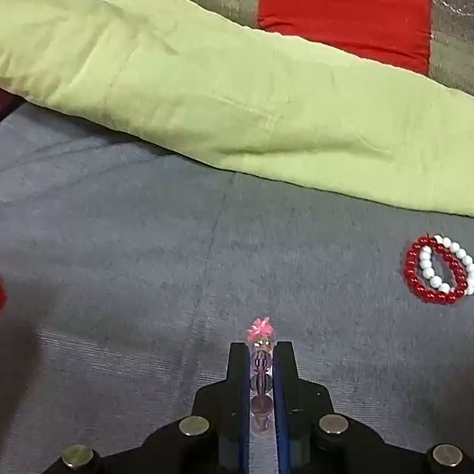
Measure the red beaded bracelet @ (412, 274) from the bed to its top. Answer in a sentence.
Its top is 0.015m up.

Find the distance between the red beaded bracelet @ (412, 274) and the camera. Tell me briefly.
Maybe 0.273m.

